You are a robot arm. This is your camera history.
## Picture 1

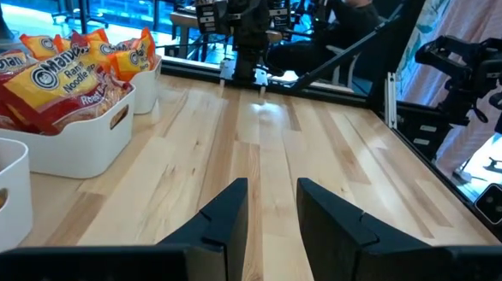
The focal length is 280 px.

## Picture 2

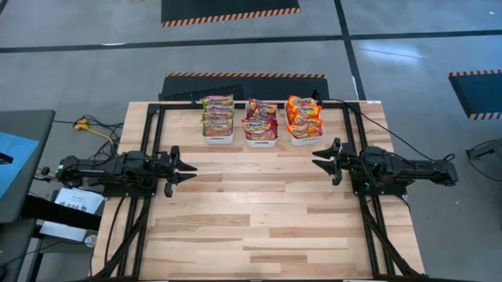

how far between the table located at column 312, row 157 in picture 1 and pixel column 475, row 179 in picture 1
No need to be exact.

Approximately 112 inches.

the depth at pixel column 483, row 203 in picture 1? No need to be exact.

It's 16 inches away.

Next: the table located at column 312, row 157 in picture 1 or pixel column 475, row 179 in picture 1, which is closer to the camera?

The closer one is the table located at column 312, row 157 in picture 1.

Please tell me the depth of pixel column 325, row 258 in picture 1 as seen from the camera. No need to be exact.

3 inches or so.

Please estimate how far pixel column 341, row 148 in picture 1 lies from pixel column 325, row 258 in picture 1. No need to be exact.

Around 19 inches.

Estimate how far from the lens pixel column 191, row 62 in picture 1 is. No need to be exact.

The depth is 31 inches.

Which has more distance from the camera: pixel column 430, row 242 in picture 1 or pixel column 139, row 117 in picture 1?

I think pixel column 139, row 117 in picture 1.

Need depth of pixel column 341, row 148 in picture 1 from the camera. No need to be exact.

About 21 inches.

